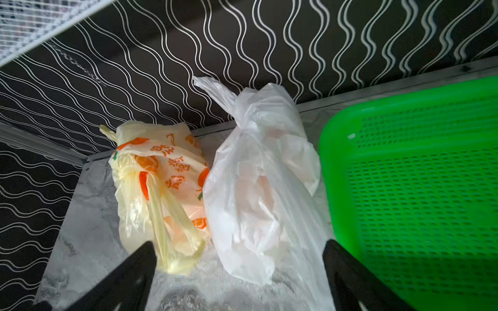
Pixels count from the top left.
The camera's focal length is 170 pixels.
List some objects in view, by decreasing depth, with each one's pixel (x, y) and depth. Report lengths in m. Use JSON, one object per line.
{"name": "yellow plastic bag", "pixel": [160, 172], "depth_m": 0.253}
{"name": "white plastic bag", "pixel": [260, 184], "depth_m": 0.206}

